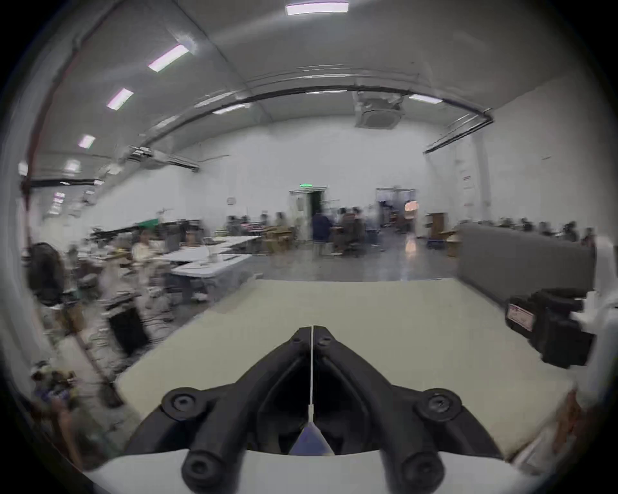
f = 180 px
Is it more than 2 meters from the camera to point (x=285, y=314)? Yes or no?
No.

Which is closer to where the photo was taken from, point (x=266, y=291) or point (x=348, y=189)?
Point (x=266, y=291).

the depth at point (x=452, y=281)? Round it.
1.2 meters.

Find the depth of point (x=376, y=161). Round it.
6.3 meters.

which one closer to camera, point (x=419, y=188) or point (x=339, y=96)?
Point (x=339, y=96).

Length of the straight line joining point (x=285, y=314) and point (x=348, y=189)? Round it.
6.3 meters.

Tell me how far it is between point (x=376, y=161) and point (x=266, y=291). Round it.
6.8 meters.

